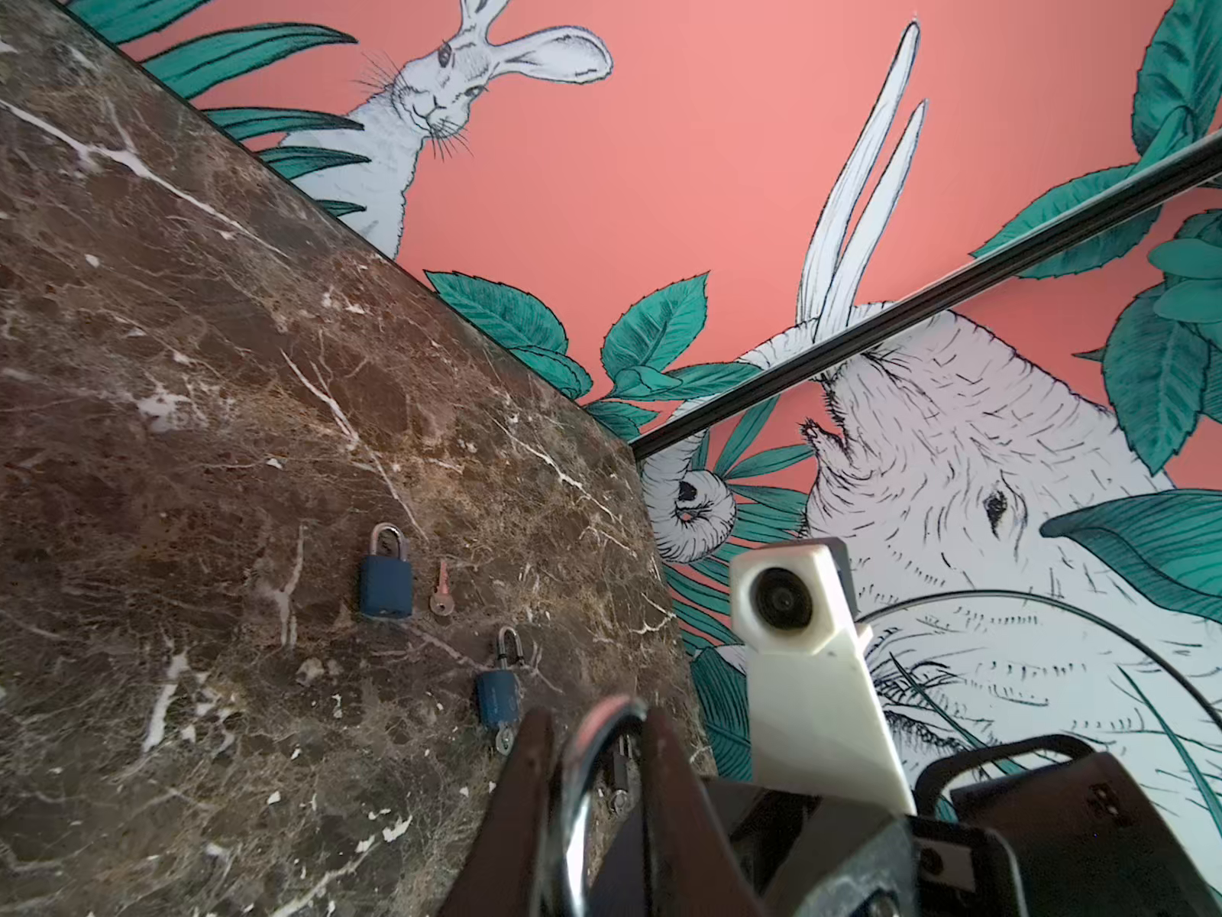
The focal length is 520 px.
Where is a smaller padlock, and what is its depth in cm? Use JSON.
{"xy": [385, 584], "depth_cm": 35.3}
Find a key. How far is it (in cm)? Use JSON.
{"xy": [441, 603], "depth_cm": 40.3}
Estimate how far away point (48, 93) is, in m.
0.300
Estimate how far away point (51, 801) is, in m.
0.196
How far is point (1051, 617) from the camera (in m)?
0.653
